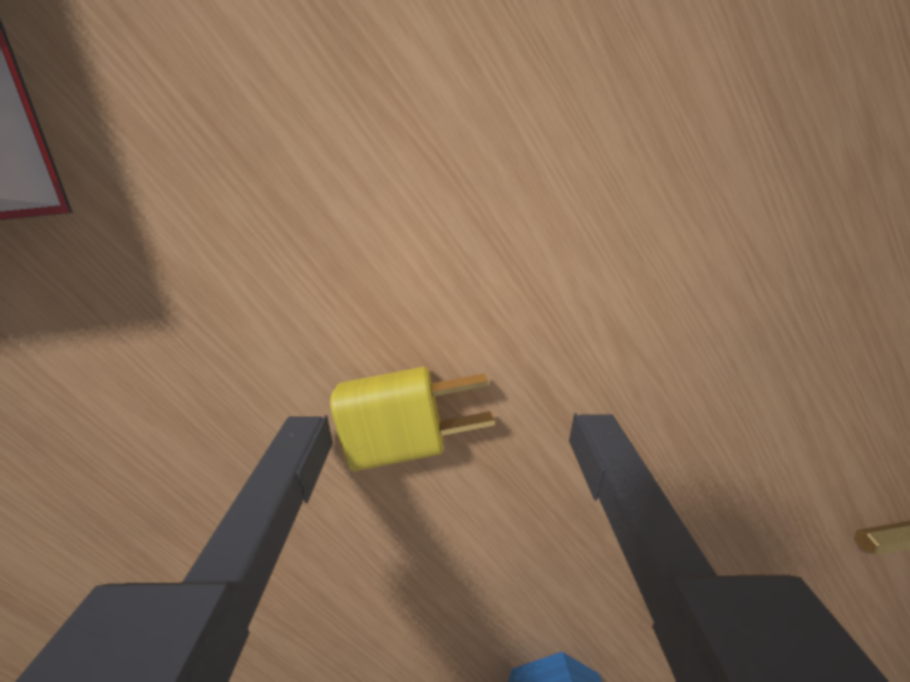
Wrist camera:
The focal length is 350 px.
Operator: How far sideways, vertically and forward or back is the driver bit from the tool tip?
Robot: right 6.4 inches, down 2.3 inches and forward 0.2 inches
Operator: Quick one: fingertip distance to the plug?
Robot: 0.6 inches
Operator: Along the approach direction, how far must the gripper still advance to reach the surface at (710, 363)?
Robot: 0.8 inches
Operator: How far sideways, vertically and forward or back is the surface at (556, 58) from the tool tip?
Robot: right 1.1 inches, up 3.6 inches and forward 1.4 inches
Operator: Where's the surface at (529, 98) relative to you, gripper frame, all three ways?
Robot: right 0.8 inches, up 3.2 inches and forward 1.3 inches
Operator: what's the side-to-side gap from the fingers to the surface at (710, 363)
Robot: right 3.3 inches
